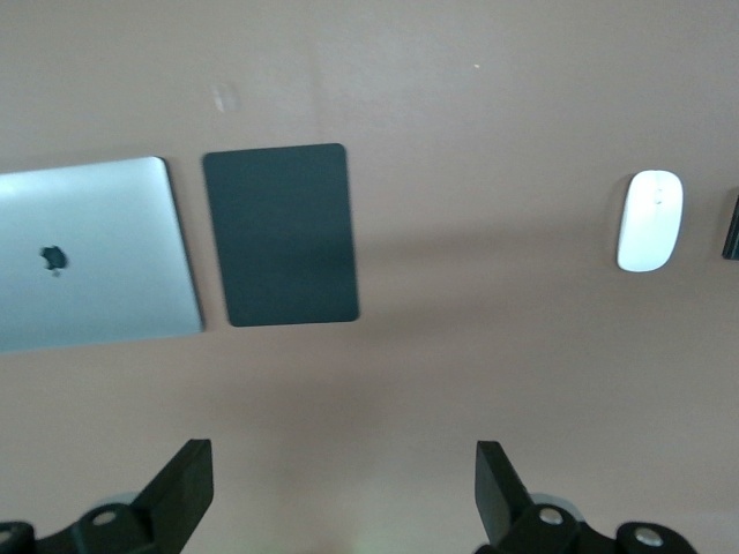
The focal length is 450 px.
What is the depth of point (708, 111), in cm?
46.4
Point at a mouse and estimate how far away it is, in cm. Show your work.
Position in the image: (650, 222)
Edges: (640, 271), (661, 169)
Size in the image = sqrt((661 - 640)**2 + (271 - 169)**2) = 104 px
Actual size ~ 11.3 cm
Distance = focal length * actual size / size in the image = 450 * 11.3 / 104 = 48.9 cm
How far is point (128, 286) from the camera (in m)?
0.530
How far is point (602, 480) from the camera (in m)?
0.602
